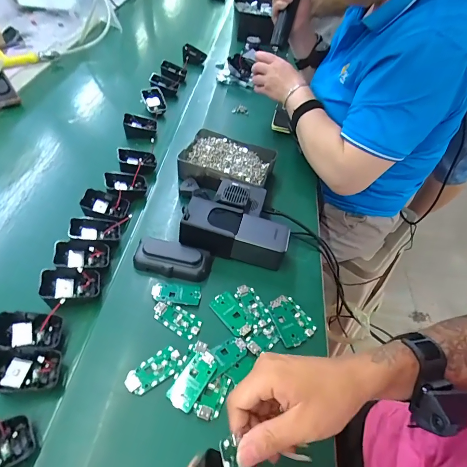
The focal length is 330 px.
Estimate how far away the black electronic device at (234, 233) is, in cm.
48.8
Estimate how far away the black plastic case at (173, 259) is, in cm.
46.8
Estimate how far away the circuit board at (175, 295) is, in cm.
44.4
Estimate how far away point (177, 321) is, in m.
0.42
